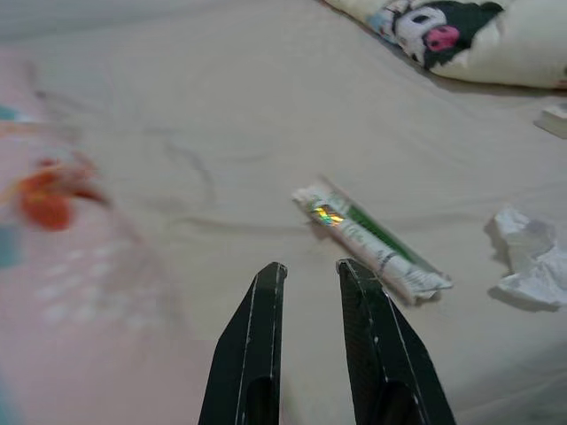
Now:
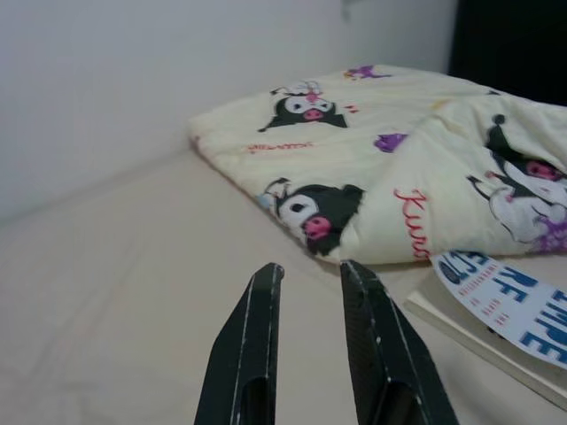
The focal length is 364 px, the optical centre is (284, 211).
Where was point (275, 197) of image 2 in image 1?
[393, 12]
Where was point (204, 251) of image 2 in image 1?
[304, 57]
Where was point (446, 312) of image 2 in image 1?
out of view
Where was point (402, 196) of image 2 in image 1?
out of view
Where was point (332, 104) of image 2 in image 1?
out of view
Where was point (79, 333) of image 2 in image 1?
[173, 94]
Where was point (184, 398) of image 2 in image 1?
[270, 150]
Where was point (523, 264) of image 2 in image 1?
out of view
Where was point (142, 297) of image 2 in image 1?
[236, 80]
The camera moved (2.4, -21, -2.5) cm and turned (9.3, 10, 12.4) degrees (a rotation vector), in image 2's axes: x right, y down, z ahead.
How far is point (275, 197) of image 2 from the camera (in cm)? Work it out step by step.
Match in image 1: (393, 12)
Lens distortion: small
With the camera's turn undone = (393, 12) rotated by (-9.3, -10, -12.4) degrees = (287, 77)
Disparity in y = 77 − 197 = -120 px
Pixels from centre = 77 − 211 = -134 px
Depth = (focal length × move down − pixels from centre × move ahead) ÷ disparity = (364 × (-21) − (-134) × (-2.5)) ÷ (-120) = (-7644 − 335) ÷ (-120) = -7979 ÷ (-120) = 66.5 cm
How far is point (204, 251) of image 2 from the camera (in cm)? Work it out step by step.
Match in image 1: (304, 57)
Lens distortion: small
With the camera's turn undone = (304, 57) rotated by (-9.3, -10, -12.4) degrees = (215, 127)
Disparity in y = 127 − 251 = -124 px
Pixels from centre = 127 − 211 = -84 px
Depth = (focal length × move down − pixels from centre × move ahead) ÷ disparity = (364 × (-21) − (-84) × (-2.5)) ÷ (-124) = (-7644 − 210) ÷ (-124) = -7854 ÷ (-124) = 63.3 cm
